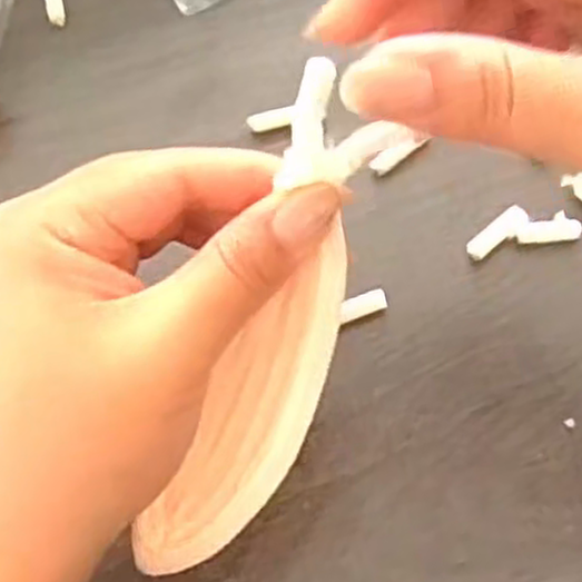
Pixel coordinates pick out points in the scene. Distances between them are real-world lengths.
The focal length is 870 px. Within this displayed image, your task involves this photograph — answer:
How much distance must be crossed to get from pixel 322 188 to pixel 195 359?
2.12 inches

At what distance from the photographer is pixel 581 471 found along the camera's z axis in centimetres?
29.1

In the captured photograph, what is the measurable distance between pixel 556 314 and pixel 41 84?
0.754 feet

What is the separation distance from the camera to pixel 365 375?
0.31m

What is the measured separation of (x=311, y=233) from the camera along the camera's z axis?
0.739 ft

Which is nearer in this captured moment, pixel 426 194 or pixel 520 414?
pixel 520 414

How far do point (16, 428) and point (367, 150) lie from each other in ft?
0.35

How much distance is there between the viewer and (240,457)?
0.24 meters

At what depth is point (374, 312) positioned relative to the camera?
1.038ft

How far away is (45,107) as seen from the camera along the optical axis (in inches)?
14.24

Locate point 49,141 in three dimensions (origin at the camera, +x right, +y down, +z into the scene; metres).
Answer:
(-0.098, -0.060, 0.352)

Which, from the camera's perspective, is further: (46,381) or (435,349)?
(435,349)

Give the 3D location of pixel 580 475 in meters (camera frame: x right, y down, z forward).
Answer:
(0.095, 0.061, 0.290)

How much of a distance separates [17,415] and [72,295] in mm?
29

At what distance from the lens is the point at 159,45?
0.38m

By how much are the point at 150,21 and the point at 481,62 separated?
246mm

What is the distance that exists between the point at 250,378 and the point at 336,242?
0.152 ft

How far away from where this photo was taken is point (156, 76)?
371 millimetres

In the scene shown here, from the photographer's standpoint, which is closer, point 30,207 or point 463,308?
point 30,207

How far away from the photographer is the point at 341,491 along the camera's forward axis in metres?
0.29

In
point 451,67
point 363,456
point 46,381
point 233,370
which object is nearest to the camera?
point 451,67

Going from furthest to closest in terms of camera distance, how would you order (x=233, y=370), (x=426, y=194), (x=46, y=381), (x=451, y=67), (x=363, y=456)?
1. (x=426, y=194)
2. (x=363, y=456)
3. (x=233, y=370)
4. (x=46, y=381)
5. (x=451, y=67)

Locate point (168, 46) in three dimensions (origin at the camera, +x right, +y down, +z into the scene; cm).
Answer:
(-5.4, -10.8, 38.0)
